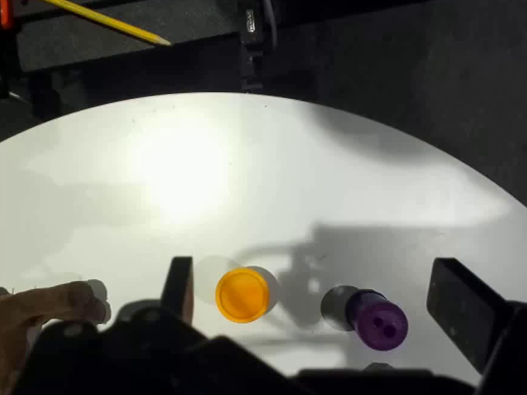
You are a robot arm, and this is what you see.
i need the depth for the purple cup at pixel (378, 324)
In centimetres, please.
about 40.2cm

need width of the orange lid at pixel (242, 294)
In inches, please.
about 1.9in

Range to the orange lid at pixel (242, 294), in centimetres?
about 40.1cm

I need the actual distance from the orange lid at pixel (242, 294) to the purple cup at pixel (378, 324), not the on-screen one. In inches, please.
about 5.0in

